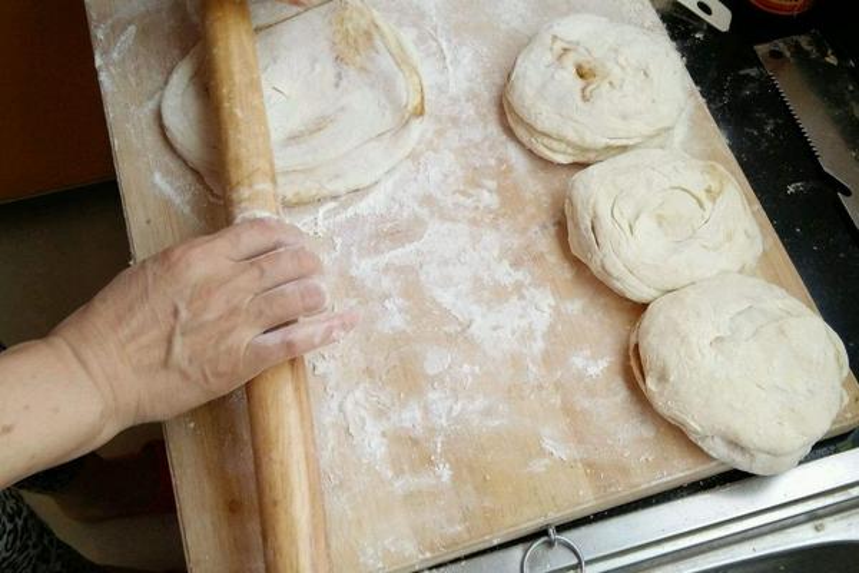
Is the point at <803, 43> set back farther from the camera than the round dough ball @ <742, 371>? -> yes
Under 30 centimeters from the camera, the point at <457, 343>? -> no
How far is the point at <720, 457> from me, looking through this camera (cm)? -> roughly 69.5 centimeters
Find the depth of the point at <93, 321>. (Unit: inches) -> roughly 26.2 inches
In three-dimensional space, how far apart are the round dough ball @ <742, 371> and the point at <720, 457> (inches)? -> roughly 2.0 inches
